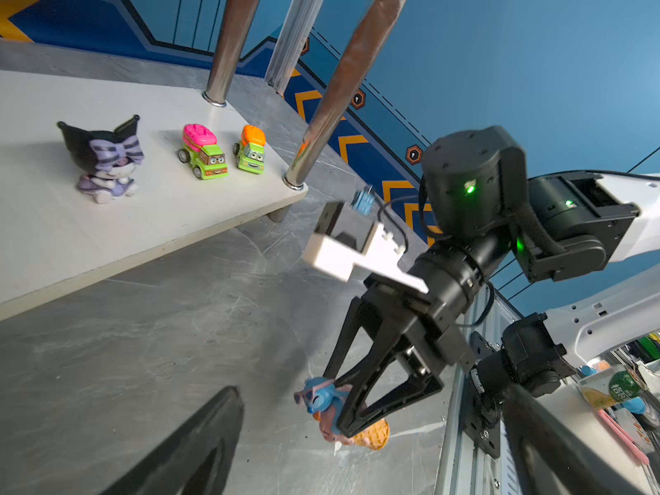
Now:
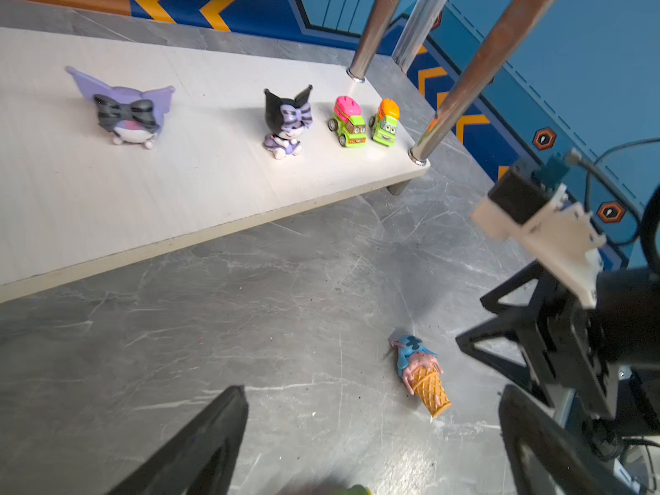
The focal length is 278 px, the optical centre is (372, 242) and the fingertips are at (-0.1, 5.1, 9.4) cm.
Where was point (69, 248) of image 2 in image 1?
out of view
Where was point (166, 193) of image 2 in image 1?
out of view
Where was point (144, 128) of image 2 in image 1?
out of view
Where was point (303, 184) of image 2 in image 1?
[142, 229]
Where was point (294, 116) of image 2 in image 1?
[113, 152]
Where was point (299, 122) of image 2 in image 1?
[125, 158]
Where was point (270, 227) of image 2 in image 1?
[105, 286]
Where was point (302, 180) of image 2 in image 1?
[141, 224]
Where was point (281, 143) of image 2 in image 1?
[103, 183]
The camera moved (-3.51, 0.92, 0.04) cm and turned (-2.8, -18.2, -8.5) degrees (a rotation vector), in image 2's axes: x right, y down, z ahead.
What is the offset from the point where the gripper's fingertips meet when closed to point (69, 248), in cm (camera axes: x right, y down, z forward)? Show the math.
Same point in image 1: out of view, so can't triangulate
Depth: about 16.0 cm
Right of the camera = (x - centre x) * depth / focal length = (69 - 372) * 16.0 / 278 = -17.4 cm
Down from the camera = (y - centre y) * depth / focal length = (248 - 242) * 16.0 / 278 = 0.3 cm
From the fingertips = (right, down, depth) - fingertips = (-17.4, 0.3, 16.0) - (-0.1, 5.1, 9.4) = (-17.3, -4.8, 6.6) cm
Would closing now pinch that exact spot? no
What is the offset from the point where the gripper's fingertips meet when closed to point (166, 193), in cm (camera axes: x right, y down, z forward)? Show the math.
Same point in image 1: out of view, so can't triangulate
Depth: about 20.2 cm
Right of the camera: about -15.0 cm
Down from the camera: about -3.4 cm
From the fingertips = (right, down, depth) - fingertips = (-15.0, -3.4, 20.2) - (-0.1, 5.1, 9.4) = (-14.9, -8.5, 10.8) cm
Would closing now pinch that exact spot? no
